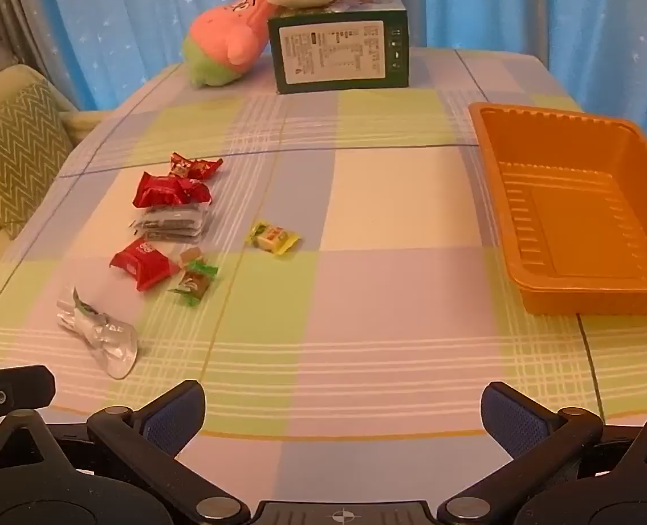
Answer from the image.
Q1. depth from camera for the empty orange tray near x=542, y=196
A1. 412 millimetres

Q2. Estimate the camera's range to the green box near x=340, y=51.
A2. 590 millimetres

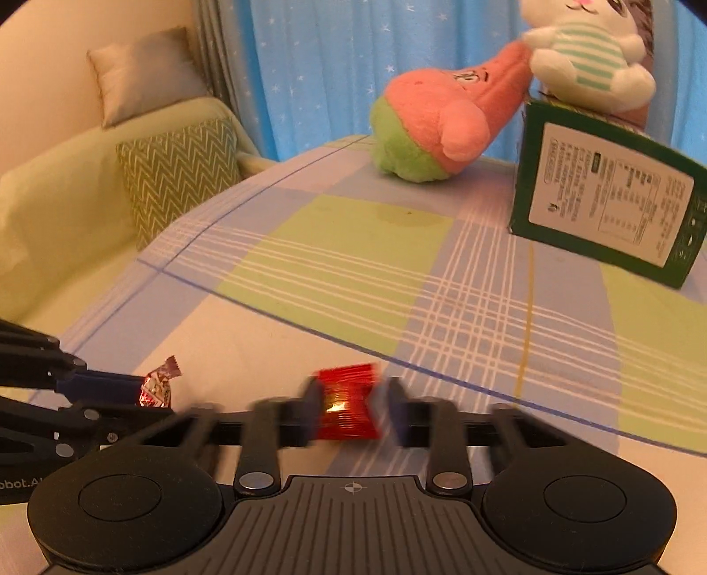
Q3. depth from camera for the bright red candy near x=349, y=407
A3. 138 millimetres

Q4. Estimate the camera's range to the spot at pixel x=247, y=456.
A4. 65 millimetres

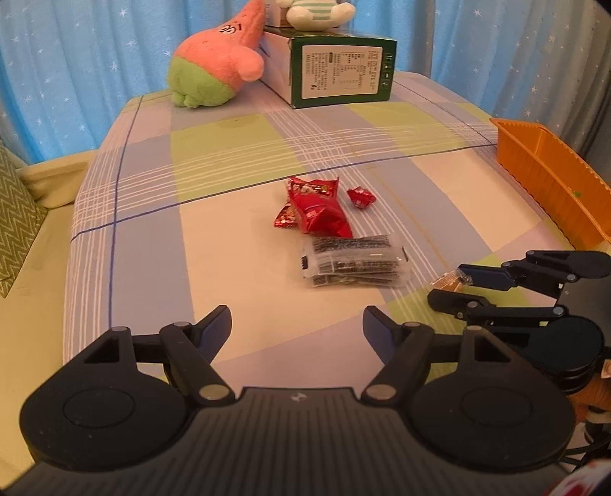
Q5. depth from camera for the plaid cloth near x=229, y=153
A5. 348 millimetres

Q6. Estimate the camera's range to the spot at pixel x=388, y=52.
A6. 415 millimetres

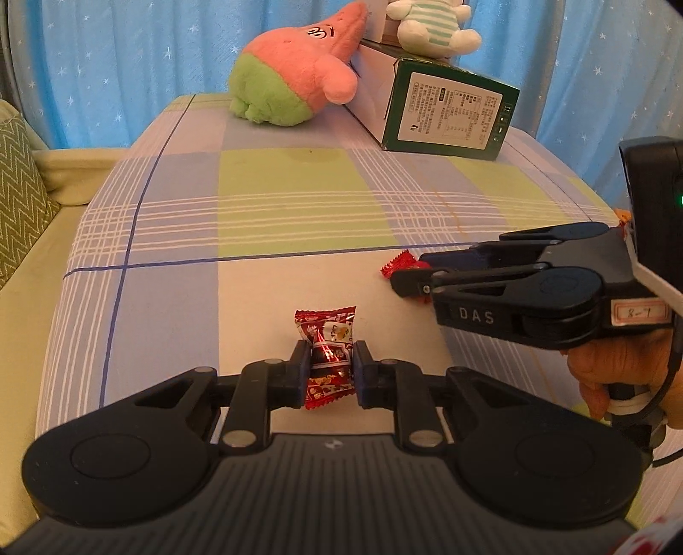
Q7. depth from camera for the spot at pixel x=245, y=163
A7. 326 millimetres

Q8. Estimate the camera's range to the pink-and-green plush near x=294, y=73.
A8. 343 millimetres

